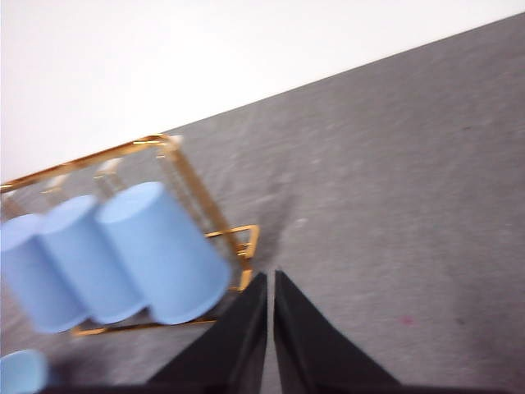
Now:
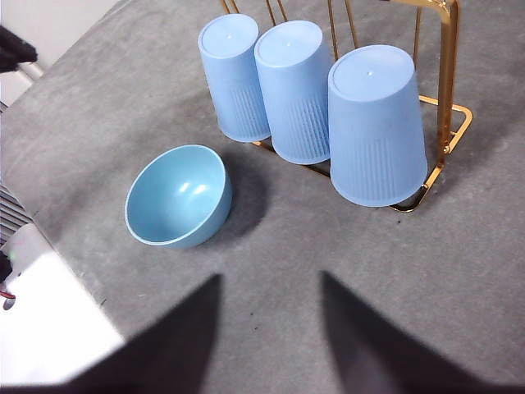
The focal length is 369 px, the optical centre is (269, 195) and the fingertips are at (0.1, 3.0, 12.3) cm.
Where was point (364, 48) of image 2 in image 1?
[126, 190]
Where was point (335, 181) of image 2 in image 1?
[160, 313]
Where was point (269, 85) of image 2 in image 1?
[60, 250]
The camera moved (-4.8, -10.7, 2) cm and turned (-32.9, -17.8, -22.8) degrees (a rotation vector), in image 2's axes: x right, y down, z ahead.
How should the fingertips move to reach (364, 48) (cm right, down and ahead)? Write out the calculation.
Match in image 1: (126, 190)
Lens distortion: small
With the camera's turn undone = (126, 190) rotated by (32.9, 17.8, 22.8) degrees = (292, -83)
Parallax in y = -83 − 48 = -131 px
Pixels from centre = -83 − 195 = -278 px
Depth = (focal length × move down − pixels from centre × move ahead) ÷ parallax = (369 × (-10.7) − (-278) × 2) ÷ (-131) = (-3948.3 − (-556)) ÷ (-131) = -3392.3 ÷ (-131) = 25.9 cm
Right of the camera = (x − centre x) × depth ÷ focal length = (364 − 269) × 25.9 ÷ 369 = 6.7 cm
Down from the camera = (y − centre y) × depth ÷ focal length = (48 − 195) × 25.9 ÷ 369 = -10.3 cm
From the fingertips = (right, down, depth) − fingertips = (6.7, -10.3, 25.9) − (0.1, 3.0, 12.3) = (6.6, -13.3, 13.6) cm
Would closing now pinch that exact spot? no
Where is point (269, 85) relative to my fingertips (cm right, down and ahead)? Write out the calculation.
Match in image 1: (60, 250)
Lens distortion: small
With the camera's turn undone = (60, 250) rotated by (32.9, 17.8, 22.8) degrees = (213, -30)
Parallax in y = -30 − 85 = -115 px
Pixels from centre = -30 − 195 = -225 px
Depth = (focal length × move down − pixels from centre × move ahead) ÷ parallax = (369 × (-10.7) − (-225) × 2) ÷ (-115) = (-3948.3 − (-450)) ÷ (-115) = -3498.3 ÷ (-115) = 30.4 cm
Right of the camera = (x − centre x) × depth ÷ focal length = (269 − 269) × 30.4 ÷ 369 = 0.0 cm
Down from the camera = (y − centre y) × depth ÷ focal length = (85 − 195) × 30.4 ÷ 369 = -9.1 cm
From the fingertips = (right, down, depth) − fingertips = (0.0, -9.1, 30.4) − (0.1, 3.0, 12.3) = (-0.1, -12.1, 18.1) cm
Would closing now pinch that exact spot? no
